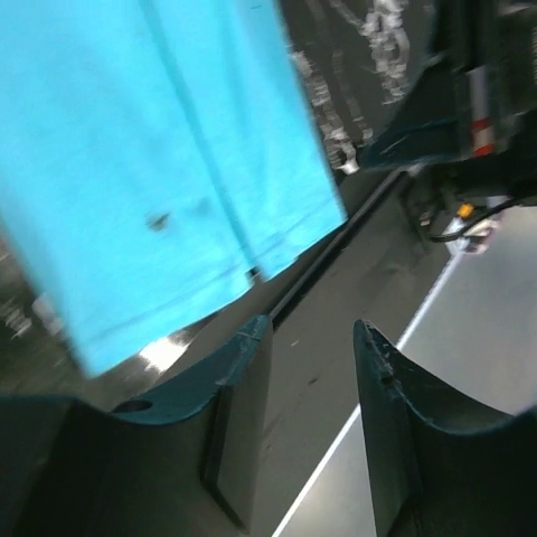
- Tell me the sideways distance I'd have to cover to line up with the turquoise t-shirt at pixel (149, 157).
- For the fingers to line up with the turquoise t-shirt at pixel (149, 157), the hand should shift 9.9 centimetres left.
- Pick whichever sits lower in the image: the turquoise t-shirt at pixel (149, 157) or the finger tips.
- The finger tips are lower in the image.
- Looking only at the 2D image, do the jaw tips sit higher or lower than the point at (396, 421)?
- The jaw tips are higher in the 2D image.
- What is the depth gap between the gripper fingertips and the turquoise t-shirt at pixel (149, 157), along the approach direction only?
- The fingertips would draw level with the turquoise t-shirt at pixel (149, 157) after a forward move of 13.6 centimetres.
